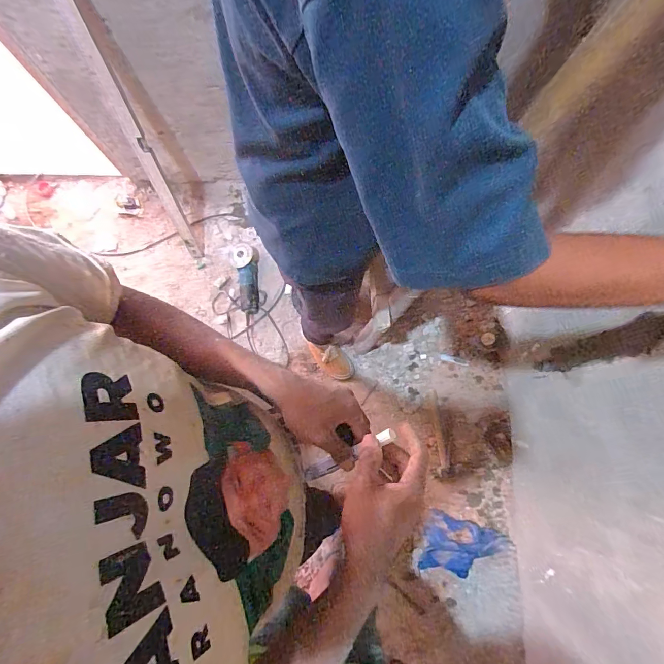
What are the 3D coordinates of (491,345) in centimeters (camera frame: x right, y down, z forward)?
(56.9, 4.8, 139.7)

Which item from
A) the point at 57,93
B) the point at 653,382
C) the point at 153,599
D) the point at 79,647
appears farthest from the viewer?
the point at 57,93

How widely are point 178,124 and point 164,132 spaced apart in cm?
7.1

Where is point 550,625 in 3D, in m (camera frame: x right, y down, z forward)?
(0.637, 0.856, 1.139)

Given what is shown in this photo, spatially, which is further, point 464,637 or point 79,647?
point 464,637

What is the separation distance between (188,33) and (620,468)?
139.5 cm

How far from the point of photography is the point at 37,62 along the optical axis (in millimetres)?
1053

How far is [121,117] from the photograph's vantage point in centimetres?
113.6

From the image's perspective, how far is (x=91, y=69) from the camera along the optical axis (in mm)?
1019

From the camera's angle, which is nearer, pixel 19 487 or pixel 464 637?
pixel 19 487

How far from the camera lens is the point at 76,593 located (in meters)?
0.182

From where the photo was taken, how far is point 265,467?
0.384m

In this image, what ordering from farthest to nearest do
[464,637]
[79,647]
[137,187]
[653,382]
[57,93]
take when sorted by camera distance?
[137,187] > [464,637] > [57,93] > [653,382] > [79,647]

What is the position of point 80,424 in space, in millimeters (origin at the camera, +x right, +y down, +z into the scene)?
(-138, 51, 215)

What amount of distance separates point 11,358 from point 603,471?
0.995 metres

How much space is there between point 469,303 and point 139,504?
136.4 centimetres

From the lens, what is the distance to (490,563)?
1276mm

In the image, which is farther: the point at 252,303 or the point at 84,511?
the point at 252,303

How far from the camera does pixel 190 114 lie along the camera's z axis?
4.206 ft

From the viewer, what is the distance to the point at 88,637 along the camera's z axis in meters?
0.180

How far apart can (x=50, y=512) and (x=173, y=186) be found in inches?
65.49

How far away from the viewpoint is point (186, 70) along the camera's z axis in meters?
1.103
